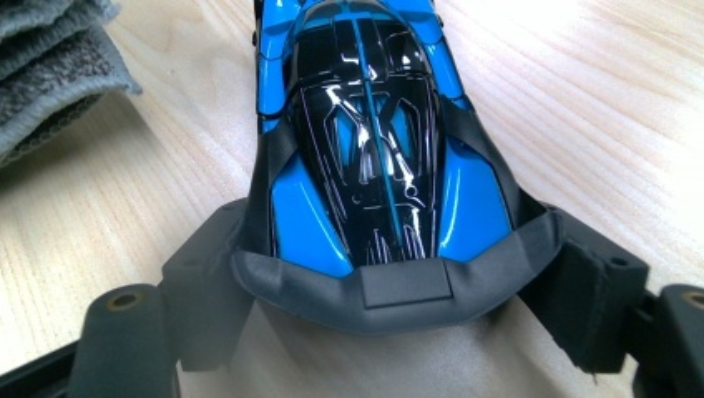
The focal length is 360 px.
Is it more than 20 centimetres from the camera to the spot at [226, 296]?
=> No
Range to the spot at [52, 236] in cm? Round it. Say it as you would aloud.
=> Eleven centimetres
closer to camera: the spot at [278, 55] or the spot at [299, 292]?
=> The spot at [299, 292]
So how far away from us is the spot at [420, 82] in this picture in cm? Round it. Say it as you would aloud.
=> Eight centimetres
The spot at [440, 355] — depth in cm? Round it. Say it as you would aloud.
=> Nine centimetres
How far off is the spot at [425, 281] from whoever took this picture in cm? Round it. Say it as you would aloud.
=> Six centimetres
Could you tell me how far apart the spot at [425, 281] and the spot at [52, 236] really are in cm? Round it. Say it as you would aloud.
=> Twelve centimetres
